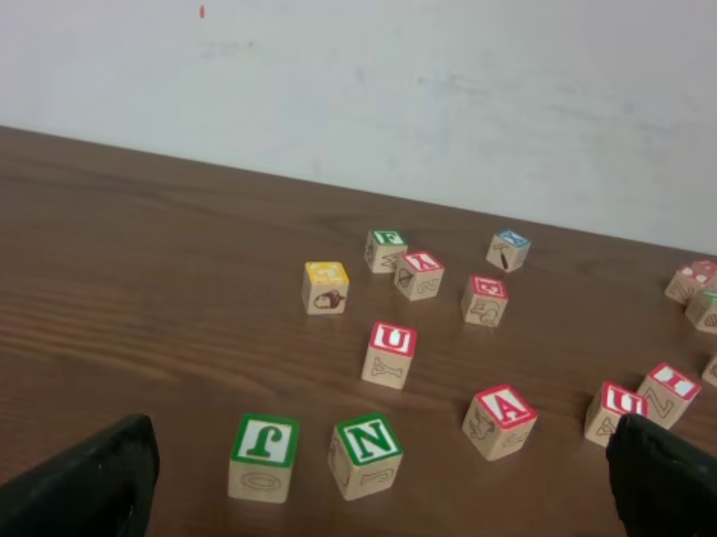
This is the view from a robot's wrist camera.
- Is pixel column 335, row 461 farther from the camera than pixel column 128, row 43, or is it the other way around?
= pixel column 128, row 43
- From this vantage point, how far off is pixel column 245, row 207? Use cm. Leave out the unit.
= 52.6
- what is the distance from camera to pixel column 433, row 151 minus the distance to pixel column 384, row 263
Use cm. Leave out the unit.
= 13.5
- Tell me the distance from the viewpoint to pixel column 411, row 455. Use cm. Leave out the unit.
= 29.3
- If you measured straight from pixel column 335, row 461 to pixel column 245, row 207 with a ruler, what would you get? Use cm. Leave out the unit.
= 32.6
